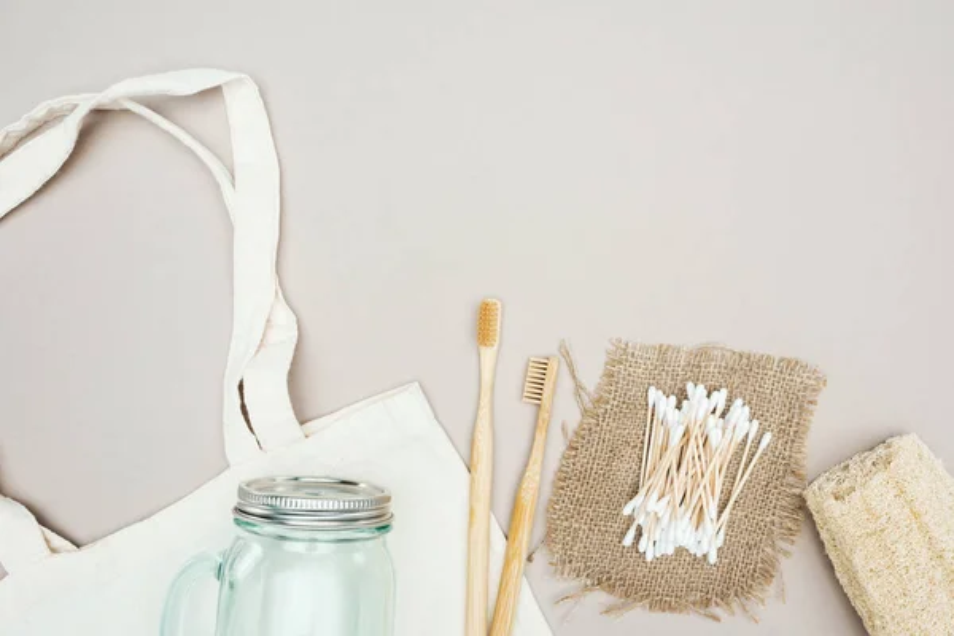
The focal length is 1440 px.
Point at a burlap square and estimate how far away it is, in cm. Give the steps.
Position in the image: (619, 477)
Edge pixels: (590, 589), (778, 360)
Apparent size = sqrt((778 - 590)^2 + (589 - 360)^2) = 296 px
Actual size ≈ 15.9 cm
Distance = focal length * actual size / apparent size = 1440 * 15.9 / 296 = 77.4 cm
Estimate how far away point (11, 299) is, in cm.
76.3
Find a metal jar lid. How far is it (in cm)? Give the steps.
Position in the image: (314, 503)
Edge pixels: (239, 500), (390, 508)
Apparent size = sqrt((390 - 239)^2 + (508 - 500)^2) = 151 px
Actual size ≈ 7.2 cm
Distance = focal length * actual size / apparent size = 1440 * 7.2 / 151 = 68.7 cm
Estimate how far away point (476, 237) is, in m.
0.779
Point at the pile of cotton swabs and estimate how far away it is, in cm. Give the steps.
Position in the image: (690, 471)
Edge pixels: (662, 555), (714, 391)
Apparent size = sqrt((714 - 662)^2 + (555 - 391)^2) = 172 px
Actual size ≈ 9.1 cm
Distance = focal length * actual size / apparent size = 1440 * 9.1 / 172 = 76.2 cm
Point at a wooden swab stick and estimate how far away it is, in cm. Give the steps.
Position in the image: (646, 434)
Edge pixels: (639, 488), (652, 387)
Apparent size = sqrt((652 - 639)^2 + (488 - 387)^2) = 102 px
Actual size ≈ 5.5 cm
Distance = focal length * actual size / apparent size = 1440 * 5.5 / 102 = 77.6 cm
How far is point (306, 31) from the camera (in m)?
0.778
